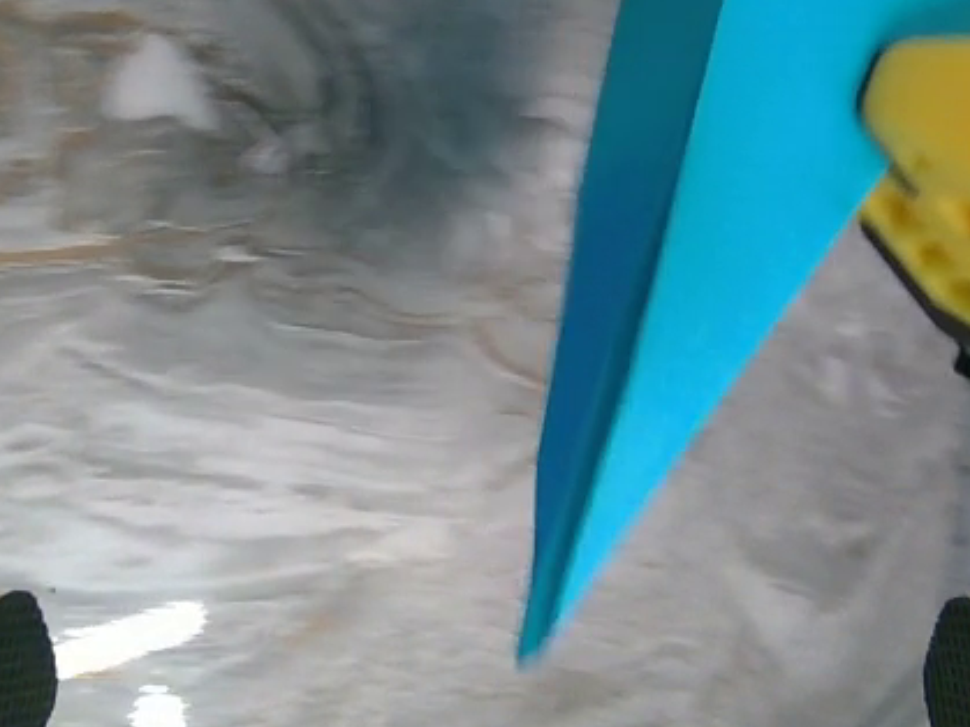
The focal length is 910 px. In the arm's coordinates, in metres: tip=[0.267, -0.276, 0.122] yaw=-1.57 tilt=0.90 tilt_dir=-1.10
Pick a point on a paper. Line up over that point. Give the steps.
Paper: pixel (741, 165)
Where the gripper would land: (42, 463)
Error right in the picture ~ 0.079 m
Error up in the picture ~ 0.053 m
Picture right, in the arm's axes = (cos(yaw), sin(yaw)) = (cos(-1.57), sin(-1.57)) = (0.001, -1.000)
Picture up, in the arm's axes = (-sin(yaw), cos(yaw)) = (1.000, 0.001)
Move = error right * picture right + error up * picture up = 0.079 * (0.001, -1.000) + 0.053 * (1.000, 0.001) = (0.053, -0.079) m
Goal = tip + move = (0.267, -0.276) + (0.053, -0.079) = (0.320, -0.355) m
Length of the move = sqrt(0.053**2 + (-0.079)**2) = 0.095 m
Lined up to begin with (within 0.02 m)? 0.095 >= 0.02, so no
